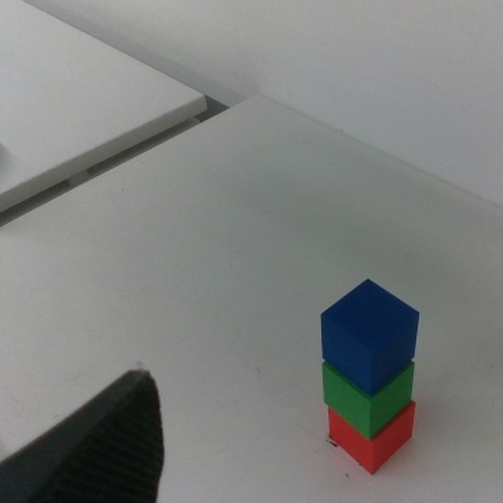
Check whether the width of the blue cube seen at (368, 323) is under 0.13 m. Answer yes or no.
yes
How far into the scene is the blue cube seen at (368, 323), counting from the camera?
approx. 0.421 m
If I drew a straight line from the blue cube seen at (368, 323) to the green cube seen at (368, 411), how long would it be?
approx. 0.070 m
